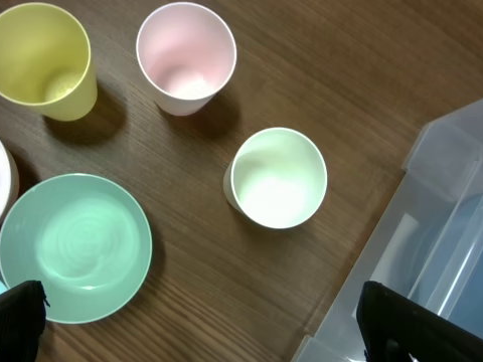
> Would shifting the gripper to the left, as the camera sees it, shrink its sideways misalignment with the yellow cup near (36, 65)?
yes
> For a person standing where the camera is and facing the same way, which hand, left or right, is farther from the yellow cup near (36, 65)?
right
